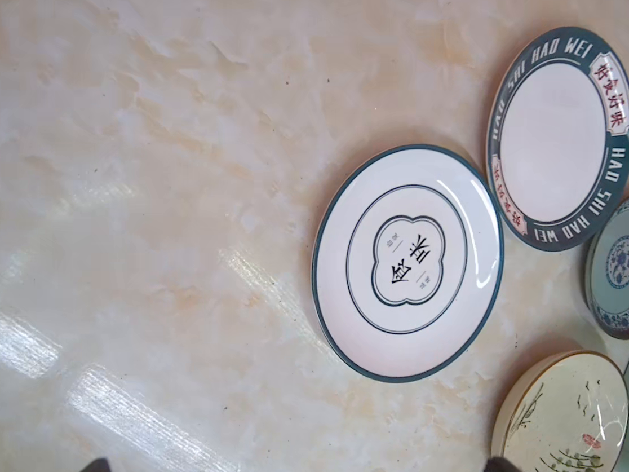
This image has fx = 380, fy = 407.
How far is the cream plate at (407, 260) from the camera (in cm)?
29.2
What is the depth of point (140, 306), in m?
0.257
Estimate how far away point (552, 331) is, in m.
0.394
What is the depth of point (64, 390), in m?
0.248
